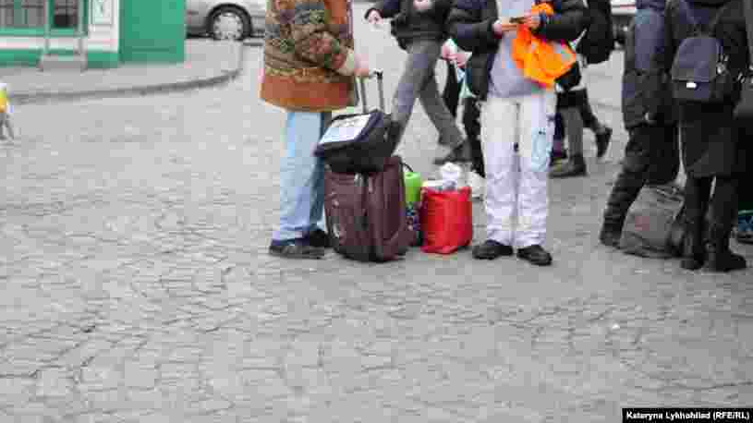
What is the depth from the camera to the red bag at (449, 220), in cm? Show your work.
Opposite edges: (446, 188), (446, 255)
Actual span across the line of sight ≈ 36.9 cm
Span in pixels = 255 - 188 = 67 px
Focal length ≈ 1390 px
Distance from the camera = focal length * actual span / span in pixels = 1390 * 36.9 / 67 = 765.5 cm
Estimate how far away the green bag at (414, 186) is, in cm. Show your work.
Opposite edges: (409, 166), (411, 207)
Actual span across the line of sight ≈ 22.9 cm
Span in pixels = sqrt((411 - 409)^2 + (207 - 166)^2) = 41 px
Distance from the camera = focal length * actual span / span in pixels = 1390 * 22.9 / 41 = 776.4 cm
